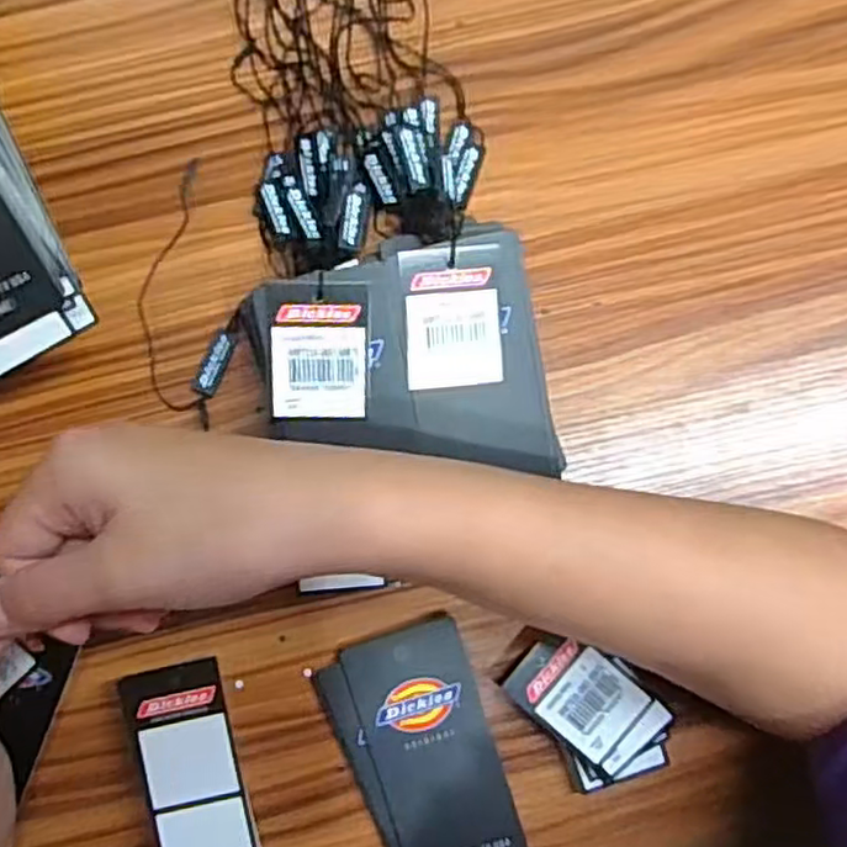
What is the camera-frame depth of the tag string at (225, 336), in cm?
34.5
